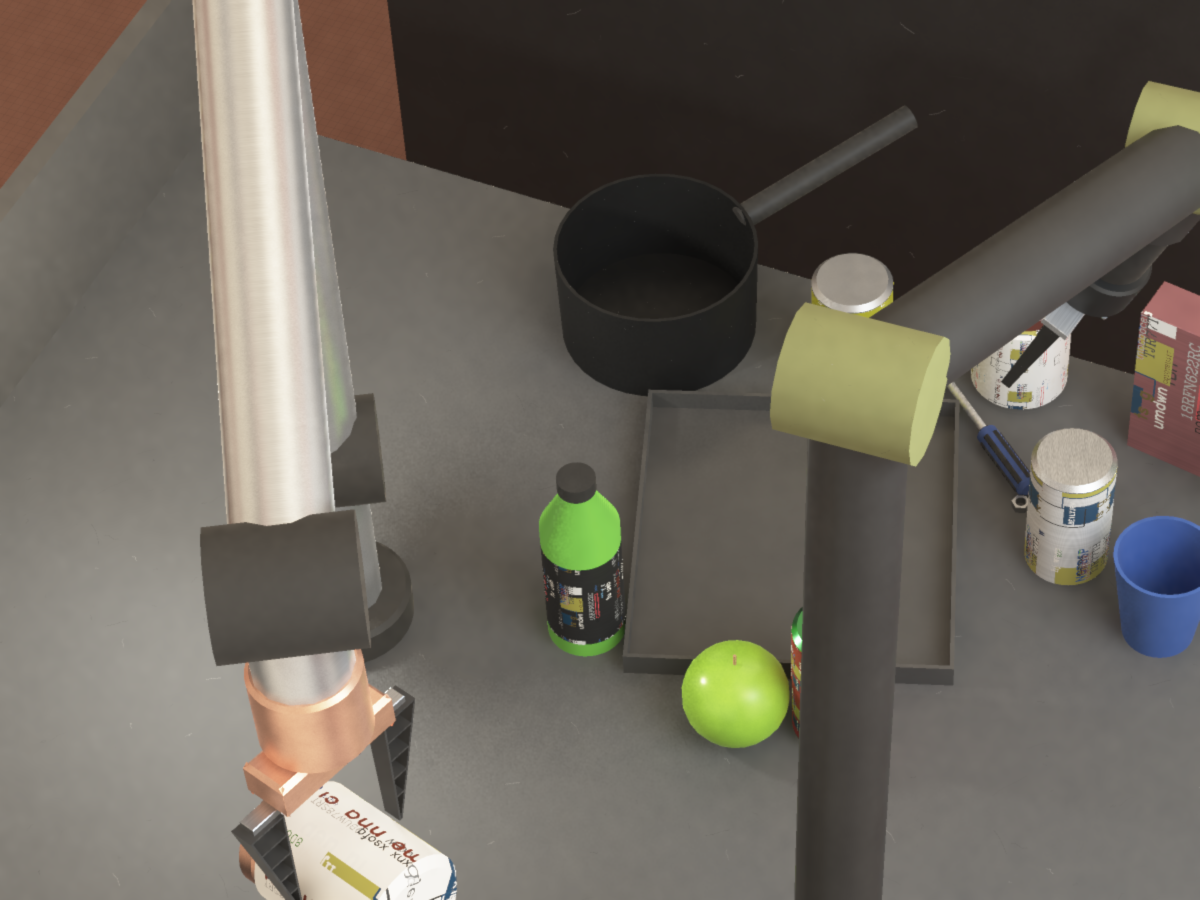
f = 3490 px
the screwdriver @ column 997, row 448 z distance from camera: 2.84m
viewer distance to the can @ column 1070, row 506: 2.68m
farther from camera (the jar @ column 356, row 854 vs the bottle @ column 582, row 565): the bottle
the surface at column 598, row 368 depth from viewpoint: 2.91m
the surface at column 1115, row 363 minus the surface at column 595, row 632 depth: 0.70m
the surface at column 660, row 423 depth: 2.89m
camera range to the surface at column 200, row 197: 3.09m
